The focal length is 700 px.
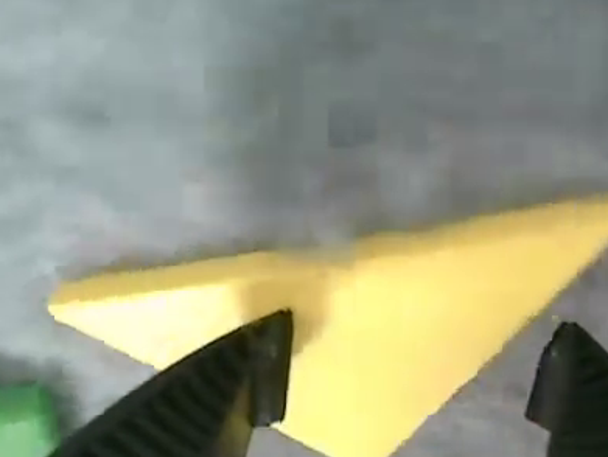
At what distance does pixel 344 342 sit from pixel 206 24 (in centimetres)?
5.4

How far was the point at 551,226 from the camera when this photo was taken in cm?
10.1

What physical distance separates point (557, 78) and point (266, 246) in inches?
1.91

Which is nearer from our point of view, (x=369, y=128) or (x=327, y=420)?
(x=369, y=128)

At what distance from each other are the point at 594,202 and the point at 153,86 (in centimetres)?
6.4

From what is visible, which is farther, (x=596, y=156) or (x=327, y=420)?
(x=327, y=420)

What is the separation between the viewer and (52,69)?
0.313 ft

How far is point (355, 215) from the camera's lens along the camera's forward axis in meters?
0.106

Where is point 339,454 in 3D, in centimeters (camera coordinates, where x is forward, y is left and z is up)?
(13.0, -0.6, -4.1)

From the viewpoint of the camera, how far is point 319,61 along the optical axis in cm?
9.2

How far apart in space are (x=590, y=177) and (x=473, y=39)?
1.06 inches

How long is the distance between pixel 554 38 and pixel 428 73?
0.052 feet

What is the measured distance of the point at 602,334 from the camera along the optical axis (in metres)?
0.116

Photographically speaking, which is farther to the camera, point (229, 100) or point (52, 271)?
point (52, 271)

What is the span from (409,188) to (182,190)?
3.4cm

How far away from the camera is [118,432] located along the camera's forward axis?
0.303ft

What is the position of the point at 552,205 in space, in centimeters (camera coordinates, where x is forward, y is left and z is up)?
(10.2, -3.6, 0.3)

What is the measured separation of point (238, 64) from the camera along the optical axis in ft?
0.306

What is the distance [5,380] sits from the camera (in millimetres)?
133

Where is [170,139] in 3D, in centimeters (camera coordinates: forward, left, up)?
(10.1, 1.9, 1.3)

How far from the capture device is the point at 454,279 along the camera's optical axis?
10.5 centimetres
